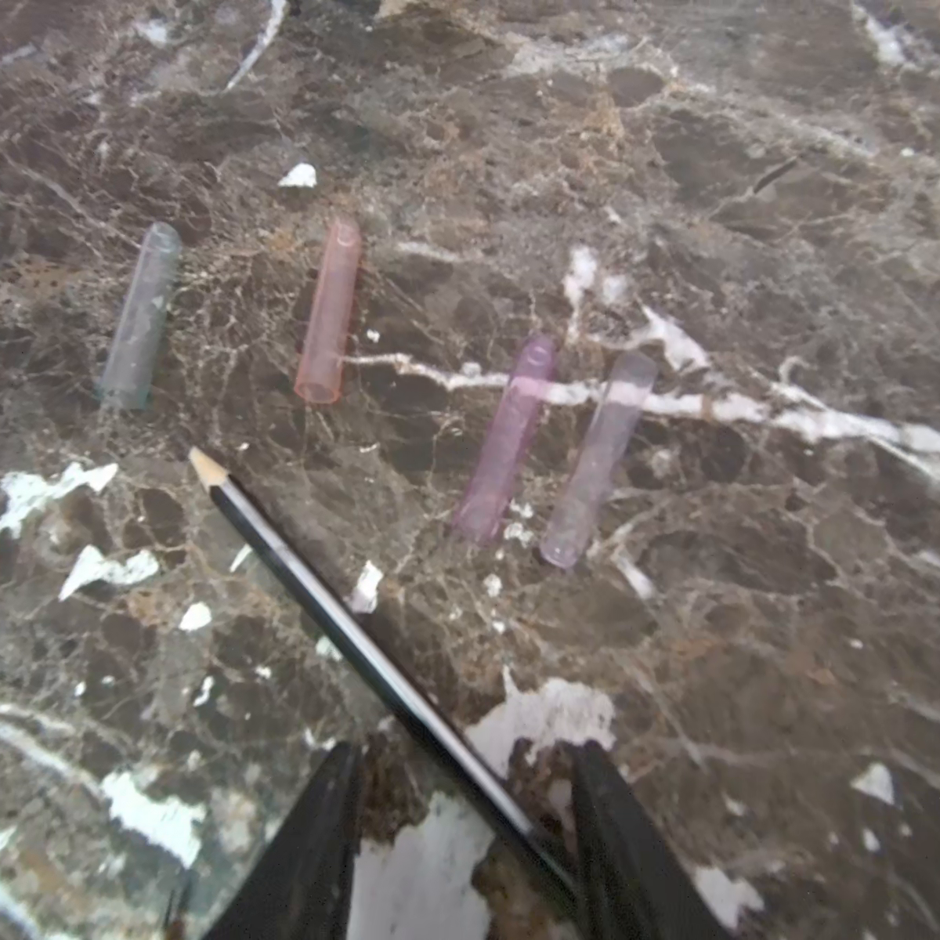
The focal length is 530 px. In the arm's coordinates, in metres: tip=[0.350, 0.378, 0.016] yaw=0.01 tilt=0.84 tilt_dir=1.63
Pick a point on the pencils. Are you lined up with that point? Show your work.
Pencils: pixel (363, 645)
Spot straight below the gripper: (463, 768)
Gap right in the picture: about -0.020 m
Gap up in the picture: about 0.021 m
Picture right, in the arm's axes = (cos(yaw), sin(yaw)) = (cos(0.01), sin(0.01)) = (1.000, 0.010)
Picture up, in the arm's axes = (-sin(yaw), cos(yaw)) = (-0.010, 1.000)
Move = gap right * picture right + gap up * picture up = -0.020 * (1.000, 0.010) + 0.021 * (-0.010, 1.000) = (-0.020, 0.021) m
Goal = tip + move = (0.350, 0.378) + (-0.020, 0.021) = (0.330, 0.399) m
Distance to move = sqrt((-0.020)^2 + 0.021^2) = 0.029 m
Lined up (within 0.02 m)? 0.029 >= 0.02, so no
